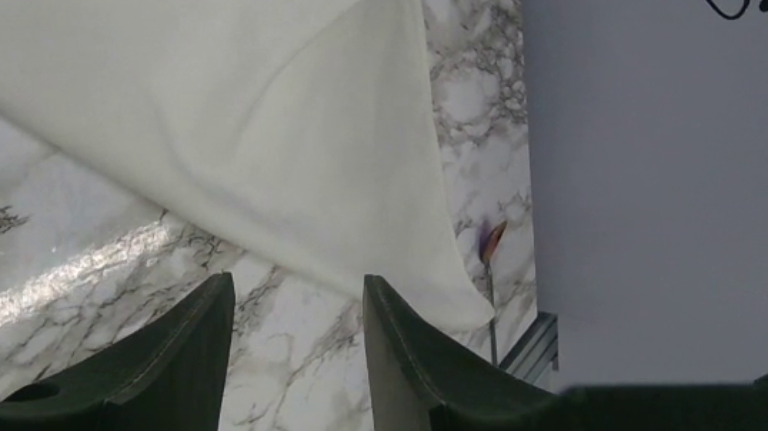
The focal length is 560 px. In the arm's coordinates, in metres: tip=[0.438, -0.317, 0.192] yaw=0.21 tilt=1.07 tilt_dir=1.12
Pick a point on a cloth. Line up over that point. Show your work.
Cloth: at (207, 29)
Going straight down, the gripper lands at: (39, 231)
Offset right in the picture ≈ 0.094 m
Offset up in the picture ≈ 0.106 m
Picture right, in the arm's axes = (cos(yaw), sin(yaw)) = (cos(0.21), sin(0.21)) = (0.978, 0.208)
Picture up, in the arm's axes = (-sin(yaw), cos(yaw)) = (-0.208, 0.978)
Move = offset right * picture right + offset up * picture up = 0.094 * (0.978, 0.208) + 0.106 * (-0.208, 0.978) = (0.070, 0.123) m
Target = tip + move = (0.438, -0.317) + (0.070, 0.123) = (0.508, -0.194) m
Distance to move = sqrt(0.070^2 + 0.123^2) = 0.142 m
Lined up to begin with (within 0.02 m)? 0.142 >= 0.02, so no
